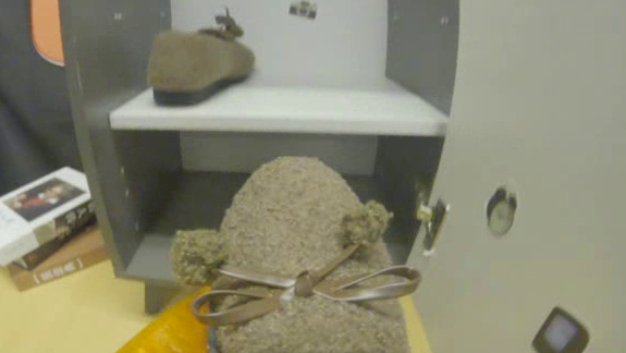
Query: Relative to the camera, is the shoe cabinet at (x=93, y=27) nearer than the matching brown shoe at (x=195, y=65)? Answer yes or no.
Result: Yes
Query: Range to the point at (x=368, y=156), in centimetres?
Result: Somewhere near 63.5cm.
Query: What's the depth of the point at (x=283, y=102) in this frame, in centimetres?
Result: Somewhere near 36.3cm.
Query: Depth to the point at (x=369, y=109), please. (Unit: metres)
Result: Around 0.354m.
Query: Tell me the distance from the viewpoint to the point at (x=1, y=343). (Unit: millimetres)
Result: Somewhere near 299mm.
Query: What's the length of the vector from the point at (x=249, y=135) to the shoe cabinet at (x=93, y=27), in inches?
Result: About 14.5in.
